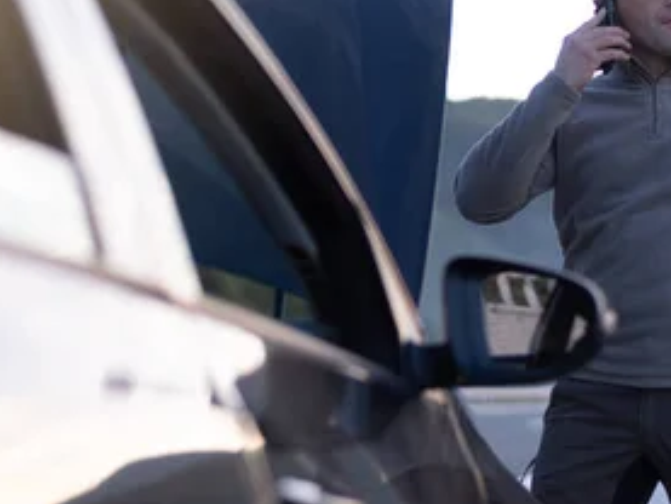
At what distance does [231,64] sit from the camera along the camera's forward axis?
233 cm

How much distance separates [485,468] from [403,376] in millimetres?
447

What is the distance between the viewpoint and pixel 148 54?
230 centimetres

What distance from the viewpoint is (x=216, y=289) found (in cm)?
203

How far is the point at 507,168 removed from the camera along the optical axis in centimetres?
469

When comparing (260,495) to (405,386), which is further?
(405,386)

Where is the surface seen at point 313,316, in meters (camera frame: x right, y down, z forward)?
(-0.03, 0.09, 2.56)

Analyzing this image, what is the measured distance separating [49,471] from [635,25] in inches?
150

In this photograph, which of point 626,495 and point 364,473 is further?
point 626,495

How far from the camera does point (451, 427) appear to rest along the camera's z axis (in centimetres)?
281

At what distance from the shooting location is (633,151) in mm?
4741

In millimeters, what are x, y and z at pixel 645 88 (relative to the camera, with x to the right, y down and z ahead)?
(780, -411, 4822)

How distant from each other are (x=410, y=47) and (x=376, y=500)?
234 cm

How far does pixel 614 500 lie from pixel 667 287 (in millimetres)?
538

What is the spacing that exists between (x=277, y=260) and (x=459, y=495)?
413 mm

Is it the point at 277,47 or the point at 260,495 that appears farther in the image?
the point at 277,47

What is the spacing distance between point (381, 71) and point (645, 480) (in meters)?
1.30

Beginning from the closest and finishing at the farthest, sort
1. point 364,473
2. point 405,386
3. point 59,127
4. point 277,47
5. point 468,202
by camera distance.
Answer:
point 59,127
point 364,473
point 405,386
point 277,47
point 468,202

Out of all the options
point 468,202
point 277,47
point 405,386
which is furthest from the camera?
point 468,202

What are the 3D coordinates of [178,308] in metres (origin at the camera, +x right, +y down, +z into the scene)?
(-0.13, 0.05, 1.62)

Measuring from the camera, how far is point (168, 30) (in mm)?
2267

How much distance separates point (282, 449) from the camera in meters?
1.75

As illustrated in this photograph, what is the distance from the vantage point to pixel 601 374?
15.4 ft
